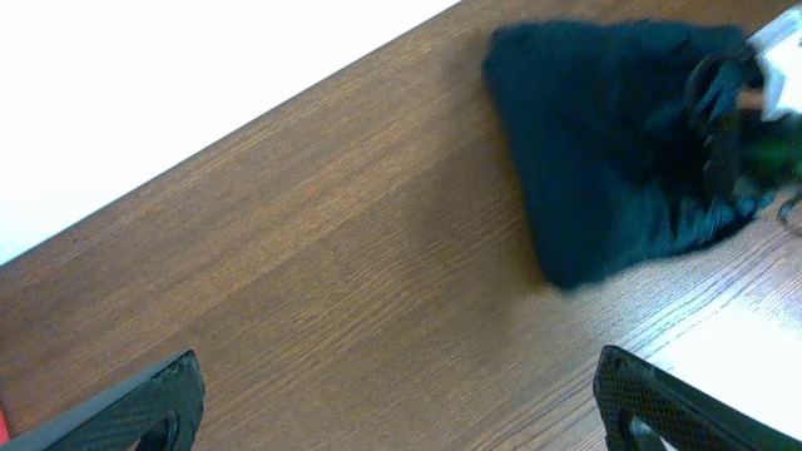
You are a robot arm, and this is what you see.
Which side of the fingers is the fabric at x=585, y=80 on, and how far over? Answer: 184 millimeters to the right
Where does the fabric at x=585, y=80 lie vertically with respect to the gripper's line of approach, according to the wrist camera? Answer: 25 millimeters up
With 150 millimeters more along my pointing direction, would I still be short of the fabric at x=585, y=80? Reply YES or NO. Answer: YES
